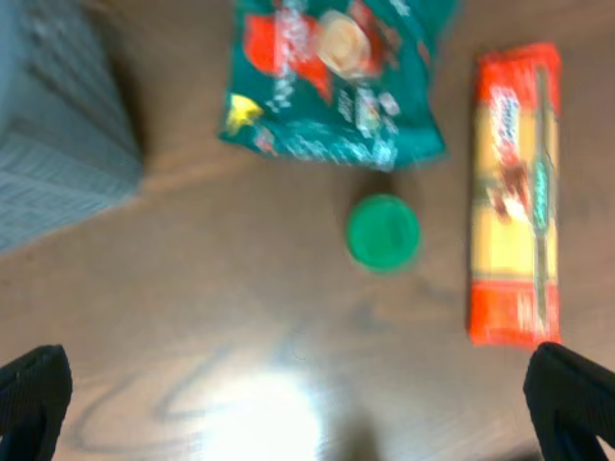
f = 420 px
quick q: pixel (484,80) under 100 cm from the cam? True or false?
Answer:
True
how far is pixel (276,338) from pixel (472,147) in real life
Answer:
Roughly 29.8 cm.
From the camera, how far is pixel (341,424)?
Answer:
Its depth is about 43.4 cm.
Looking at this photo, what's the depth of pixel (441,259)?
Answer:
It's 44.6 cm away.
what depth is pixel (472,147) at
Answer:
Roughly 45.6 cm from the viewpoint.
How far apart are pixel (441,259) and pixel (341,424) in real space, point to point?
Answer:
roughly 20.3 cm
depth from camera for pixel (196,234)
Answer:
It's roughly 45.9 cm from the lens.
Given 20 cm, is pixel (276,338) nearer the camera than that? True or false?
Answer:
False
